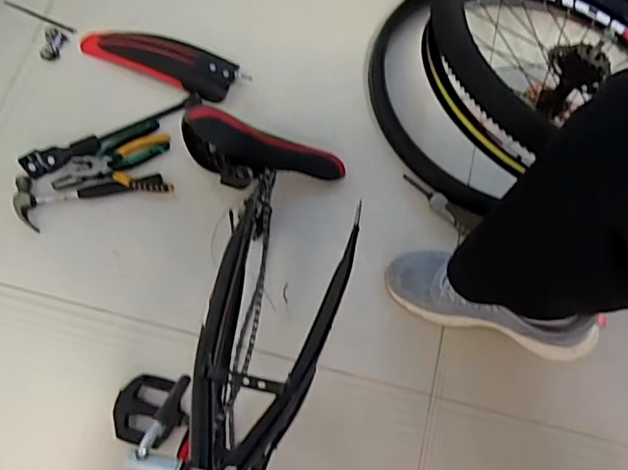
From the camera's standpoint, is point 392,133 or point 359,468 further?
point 392,133

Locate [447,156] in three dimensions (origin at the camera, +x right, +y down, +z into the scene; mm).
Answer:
(228, -134, 886)

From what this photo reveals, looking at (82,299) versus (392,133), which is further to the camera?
(392,133)

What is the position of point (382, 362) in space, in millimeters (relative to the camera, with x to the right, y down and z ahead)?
(100, 185, 743)

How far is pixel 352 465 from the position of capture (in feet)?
2.354

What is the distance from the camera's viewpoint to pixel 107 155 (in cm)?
81.3

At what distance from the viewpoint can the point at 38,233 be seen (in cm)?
79.0

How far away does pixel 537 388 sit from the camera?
0.728m

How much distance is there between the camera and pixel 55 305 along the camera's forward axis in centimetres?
76.2

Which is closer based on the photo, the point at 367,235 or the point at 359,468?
the point at 359,468

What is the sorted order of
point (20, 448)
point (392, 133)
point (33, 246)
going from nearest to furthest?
point (20, 448)
point (33, 246)
point (392, 133)

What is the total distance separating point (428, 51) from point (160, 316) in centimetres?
54.4

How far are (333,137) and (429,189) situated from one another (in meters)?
0.180

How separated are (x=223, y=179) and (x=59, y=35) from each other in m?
0.423

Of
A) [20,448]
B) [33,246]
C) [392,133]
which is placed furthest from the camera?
[392,133]

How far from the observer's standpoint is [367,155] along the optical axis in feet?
2.787

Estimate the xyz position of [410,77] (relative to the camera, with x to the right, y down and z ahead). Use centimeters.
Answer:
(16.6, -27.0, 89.6)

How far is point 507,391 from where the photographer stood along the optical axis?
2.388 feet

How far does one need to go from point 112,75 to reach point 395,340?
640mm

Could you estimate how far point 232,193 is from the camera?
2.561ft

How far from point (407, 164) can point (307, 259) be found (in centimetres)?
22.7

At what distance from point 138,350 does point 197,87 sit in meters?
0.436

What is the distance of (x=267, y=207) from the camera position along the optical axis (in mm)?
731
